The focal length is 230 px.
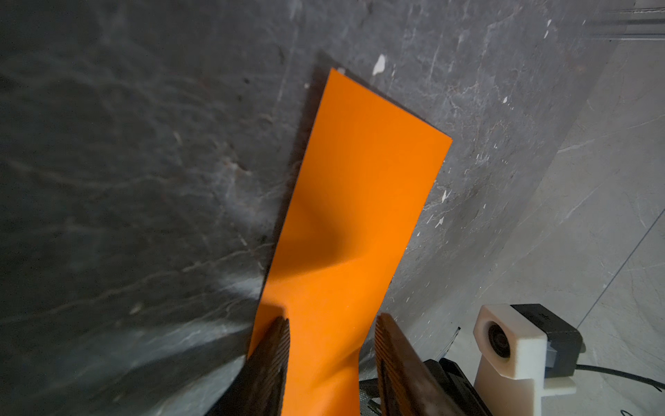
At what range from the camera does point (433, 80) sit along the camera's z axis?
97mm

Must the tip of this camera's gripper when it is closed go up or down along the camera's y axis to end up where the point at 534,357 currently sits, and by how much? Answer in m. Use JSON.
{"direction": "down", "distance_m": 0.038}

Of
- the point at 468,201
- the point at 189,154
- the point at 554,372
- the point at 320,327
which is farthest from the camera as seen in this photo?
the point at 468,201

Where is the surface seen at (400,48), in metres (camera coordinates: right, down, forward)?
(0.023, -0.046, 0.077)

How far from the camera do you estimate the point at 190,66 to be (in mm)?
44

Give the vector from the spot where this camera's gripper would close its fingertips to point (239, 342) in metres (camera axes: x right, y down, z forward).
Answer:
(-0.033, -0.002, -0.010)

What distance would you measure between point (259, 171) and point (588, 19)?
0.347 metres

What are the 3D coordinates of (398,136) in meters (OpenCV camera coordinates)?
(0.026, -0.022, 0.091)

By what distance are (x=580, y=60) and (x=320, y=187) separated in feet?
1.251

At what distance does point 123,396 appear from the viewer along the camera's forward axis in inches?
2.47

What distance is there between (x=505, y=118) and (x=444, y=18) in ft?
0.419

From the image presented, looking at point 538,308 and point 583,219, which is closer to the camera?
point 538,308

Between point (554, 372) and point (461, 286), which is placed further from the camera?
point (461, 286)

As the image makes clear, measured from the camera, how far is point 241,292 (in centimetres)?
7.5

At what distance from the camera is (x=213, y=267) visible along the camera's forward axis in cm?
6.5

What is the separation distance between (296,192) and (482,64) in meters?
0.117

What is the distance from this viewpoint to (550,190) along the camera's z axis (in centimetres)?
53.7

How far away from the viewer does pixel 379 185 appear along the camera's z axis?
0.097 m

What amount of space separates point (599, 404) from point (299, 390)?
74.1 centimetres

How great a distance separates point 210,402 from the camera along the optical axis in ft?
0.284

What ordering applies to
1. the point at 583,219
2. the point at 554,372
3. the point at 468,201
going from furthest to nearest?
the point at 583,219, the point at 468,201, the point at 554,372

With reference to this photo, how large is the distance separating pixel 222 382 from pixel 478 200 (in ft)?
0.772

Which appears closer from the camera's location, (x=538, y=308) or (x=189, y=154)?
(x=189, y=154)

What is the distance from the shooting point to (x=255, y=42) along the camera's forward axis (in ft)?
0.162

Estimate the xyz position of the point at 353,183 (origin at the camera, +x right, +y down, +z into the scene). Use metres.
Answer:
(0.008, -0.005, 0.086)

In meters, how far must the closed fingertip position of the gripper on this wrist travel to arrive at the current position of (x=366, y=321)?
0.065

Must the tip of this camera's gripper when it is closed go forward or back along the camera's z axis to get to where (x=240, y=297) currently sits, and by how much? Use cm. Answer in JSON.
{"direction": "back", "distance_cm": 1.9}
